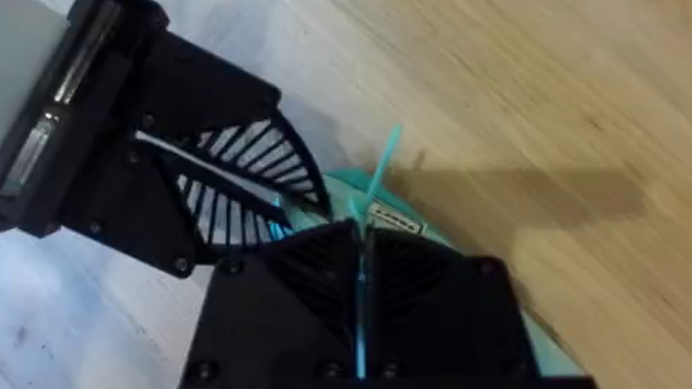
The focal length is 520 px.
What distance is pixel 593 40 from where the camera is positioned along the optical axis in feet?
0.975

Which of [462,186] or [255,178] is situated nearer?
[255,178]

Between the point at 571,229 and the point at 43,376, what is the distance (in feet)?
1.112

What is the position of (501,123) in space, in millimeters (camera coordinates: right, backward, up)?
(92, -302, 42)

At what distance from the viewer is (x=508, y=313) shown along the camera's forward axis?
127 mm

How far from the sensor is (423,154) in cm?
30.8

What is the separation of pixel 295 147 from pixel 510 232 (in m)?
0.149

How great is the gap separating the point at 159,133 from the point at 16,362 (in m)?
0.241

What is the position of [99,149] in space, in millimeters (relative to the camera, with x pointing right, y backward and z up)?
(-89, -190, 17)

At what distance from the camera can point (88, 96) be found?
17.6 cm

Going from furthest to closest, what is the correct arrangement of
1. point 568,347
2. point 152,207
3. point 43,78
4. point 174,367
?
point 174,367
point 568,347
point 152,207
point 43,78

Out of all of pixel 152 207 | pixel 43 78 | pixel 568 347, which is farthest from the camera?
pixel 568 347

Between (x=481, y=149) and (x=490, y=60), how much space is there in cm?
5.3

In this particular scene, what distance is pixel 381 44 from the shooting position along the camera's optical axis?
314 millimetres

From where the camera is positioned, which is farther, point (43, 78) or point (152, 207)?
point (152, 207)

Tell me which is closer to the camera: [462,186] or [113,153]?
[113,153]

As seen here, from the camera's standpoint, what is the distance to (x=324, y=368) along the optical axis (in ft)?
0.372

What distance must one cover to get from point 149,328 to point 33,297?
0.267ft

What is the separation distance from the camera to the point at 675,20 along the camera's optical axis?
291 mm

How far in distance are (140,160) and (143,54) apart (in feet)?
0.128

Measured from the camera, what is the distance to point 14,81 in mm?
168

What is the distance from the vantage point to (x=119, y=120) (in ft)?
0.627

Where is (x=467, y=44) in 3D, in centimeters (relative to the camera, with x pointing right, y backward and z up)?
(7.3, -30.7, 9.0)
